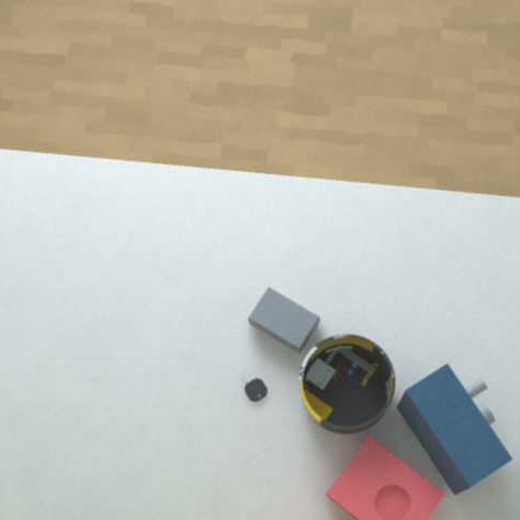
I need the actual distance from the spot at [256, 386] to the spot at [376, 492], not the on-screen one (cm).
18.1
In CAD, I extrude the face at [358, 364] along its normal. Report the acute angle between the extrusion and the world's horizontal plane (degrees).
90
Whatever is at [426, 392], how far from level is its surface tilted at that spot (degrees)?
0
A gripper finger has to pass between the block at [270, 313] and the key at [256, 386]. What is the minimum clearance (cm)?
4.7
